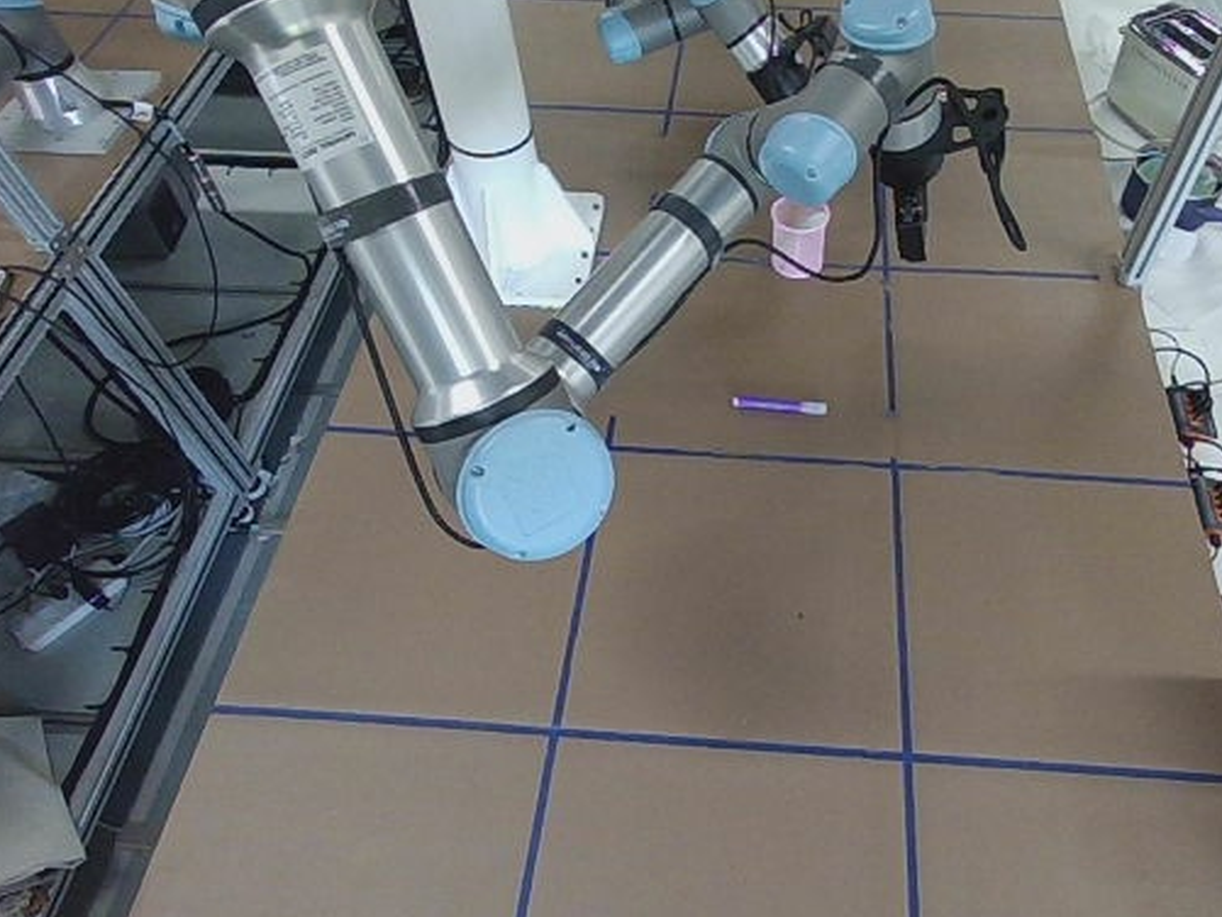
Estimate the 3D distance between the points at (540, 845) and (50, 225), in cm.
137.5
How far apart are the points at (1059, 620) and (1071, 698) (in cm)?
9.9
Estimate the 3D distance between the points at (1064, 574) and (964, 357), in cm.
37.8
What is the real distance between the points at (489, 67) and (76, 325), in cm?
99.9
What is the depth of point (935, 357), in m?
1.357
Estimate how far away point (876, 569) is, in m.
1.146
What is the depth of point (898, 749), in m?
1.010
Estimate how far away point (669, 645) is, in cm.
108.6
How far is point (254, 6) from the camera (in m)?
0.537
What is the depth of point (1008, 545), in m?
1.166
